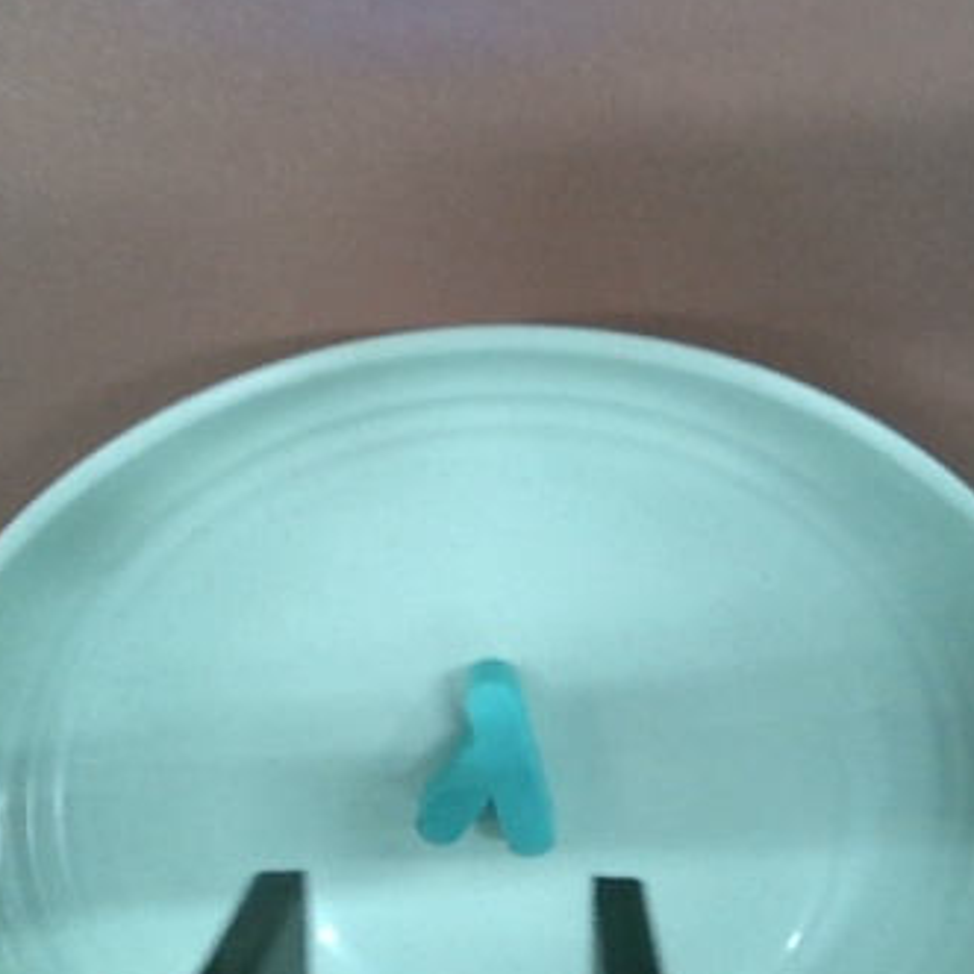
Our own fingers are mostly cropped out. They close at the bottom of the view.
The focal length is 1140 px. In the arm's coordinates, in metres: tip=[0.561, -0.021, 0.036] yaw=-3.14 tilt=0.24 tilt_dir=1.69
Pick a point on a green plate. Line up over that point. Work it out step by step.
Green plate: at (166, 584)
Going straight down, the gripper lands at: (456, 821)
Error right in the image ≈ -0.044 m
Error up in the image ≈ 0.045 m
Image right, in the arm's axes = (cos(yaw), sin(yaw)) = (cos(-3.14), sin(-3.14)) = (-1.000, -0.002)
Image up, in the arm's axes = (-sin(yaw), cos(yaw)) = (0.002, -1.000)
Move = error right × image right + error up × image up = -0.044 × (-1.000, -0.002) + 0.045 × (0.002, -1.000) = (0.044, -0.045) m
New position = tip + move = (0.561, -0.021) + (0.044, -0.045) = (0.605, -0.066) m
Distance to move = √(0.044² + (-0.045)²) = 0.063 m
Lined up already (within 0.02 m)? 0.063 ≥ 0.02, so no
